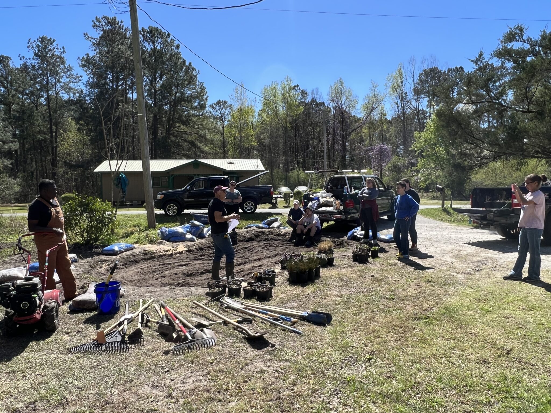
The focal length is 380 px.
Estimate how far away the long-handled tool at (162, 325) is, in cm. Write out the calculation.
Edges: (141, 313), (174, 331)
True span parallel to the image plane ≈ 44.0 cm
Span in pixels = sqrt((174 - 141)^2 + (331 - 313)^2) = 38 px
Depth = focal length * true span / span in pixels = 380 * 44.0 / 38 = 440.0 cm
